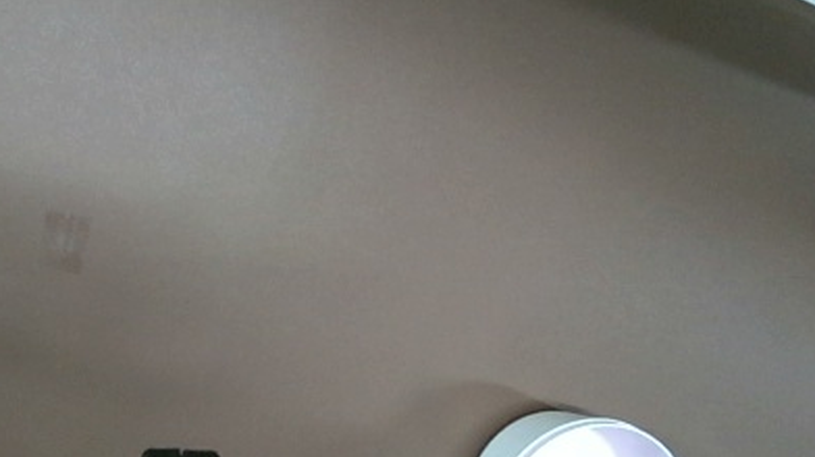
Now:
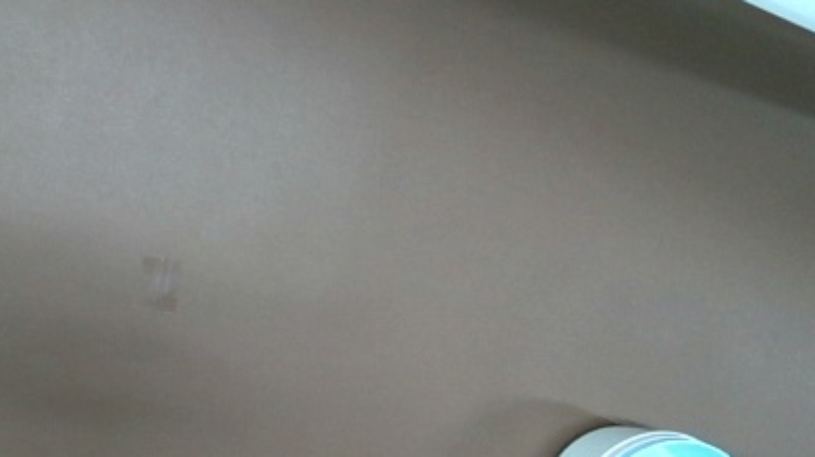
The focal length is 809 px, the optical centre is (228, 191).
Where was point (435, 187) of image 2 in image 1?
[370, 149]
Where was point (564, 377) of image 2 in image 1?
[502, 355]
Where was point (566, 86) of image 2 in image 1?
[519, 43]
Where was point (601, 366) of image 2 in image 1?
[542, 346]
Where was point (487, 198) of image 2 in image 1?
[427, 162]
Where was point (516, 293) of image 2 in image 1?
[454, 266]
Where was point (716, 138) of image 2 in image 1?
[678, 106]
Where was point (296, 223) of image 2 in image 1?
[216, 181]
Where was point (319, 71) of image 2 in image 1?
[247, 17]
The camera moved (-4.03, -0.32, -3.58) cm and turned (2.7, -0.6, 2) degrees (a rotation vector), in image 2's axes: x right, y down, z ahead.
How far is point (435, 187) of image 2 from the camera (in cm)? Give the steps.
Match in image 1: (370, 149)
Lens distortion: small
With the camera's turn undone = (370, 149) rotated by (-2.7, 0.6, -2) degrees = (378, 182)
Shift in x = 378 - 435 = -57 px
Pixels from centre = 378 - 228 = 150 px
Depth = (focal length * move right - pixels from centre * move ahead) / shift = (809 * (-4.03) - 150 * (-3.58)) / (-57) = (-3260.27 - (-537)) / (-57) = -2723.27 / (-57) = 47.8 cm
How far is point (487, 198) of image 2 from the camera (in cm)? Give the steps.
Match in image 1: (427, 162)
Lens distortion: small
With the camera's turn undone = (427, 162) rotated by (-2.7, 0.6, -2) degrees = (435, 193)
Shift in x = 435 - 487 = -52 px
Pixels from centre = 435 - 228 = 207 px
Depth = (focal length * move right - pixels from centre * move ahead) / shift = (809 * (-4.03) - 207 * (-3.58)) / (-52) = (-3260.27 - (-741.06)) / (-52) = -2519.21 / (-52) = 48.4 cm
